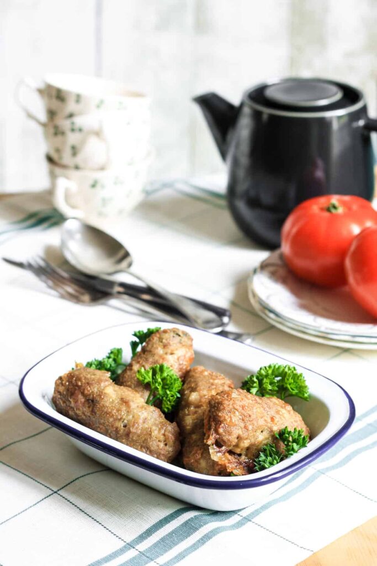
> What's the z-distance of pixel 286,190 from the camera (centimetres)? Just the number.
85.5
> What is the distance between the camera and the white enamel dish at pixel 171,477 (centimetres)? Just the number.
57.4
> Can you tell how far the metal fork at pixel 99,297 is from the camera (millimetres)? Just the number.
801
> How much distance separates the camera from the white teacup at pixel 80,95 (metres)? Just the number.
0.863
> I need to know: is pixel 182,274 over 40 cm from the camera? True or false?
true
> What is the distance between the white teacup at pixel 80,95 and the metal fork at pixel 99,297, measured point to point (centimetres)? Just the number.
16.7
